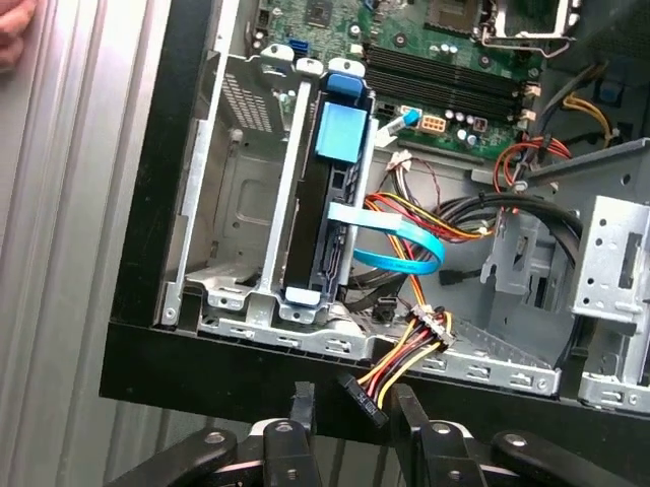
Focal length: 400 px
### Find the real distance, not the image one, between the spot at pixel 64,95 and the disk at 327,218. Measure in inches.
11.7 inches

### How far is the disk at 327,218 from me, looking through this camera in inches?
7.4 inches

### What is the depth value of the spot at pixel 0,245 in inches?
13.5 inches

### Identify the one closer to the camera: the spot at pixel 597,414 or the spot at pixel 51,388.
The spot at pixel 597,414

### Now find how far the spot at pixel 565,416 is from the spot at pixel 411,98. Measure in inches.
10.0 inches

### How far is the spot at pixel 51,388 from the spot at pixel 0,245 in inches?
5.2 inches

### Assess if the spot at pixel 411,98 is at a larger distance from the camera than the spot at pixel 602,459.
Yes

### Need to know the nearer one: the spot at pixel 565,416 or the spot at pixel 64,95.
The spot at pixel 565,416

